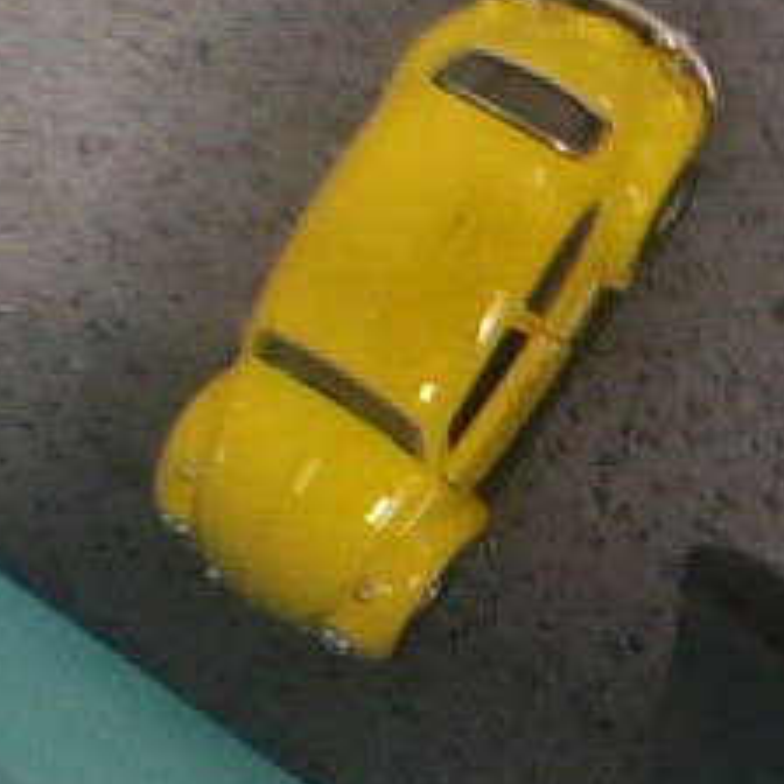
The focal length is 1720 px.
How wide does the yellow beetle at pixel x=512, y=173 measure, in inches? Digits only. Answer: 1.6
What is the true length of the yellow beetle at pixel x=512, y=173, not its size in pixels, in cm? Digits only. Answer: 10.4
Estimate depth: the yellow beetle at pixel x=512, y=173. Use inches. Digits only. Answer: 9.2
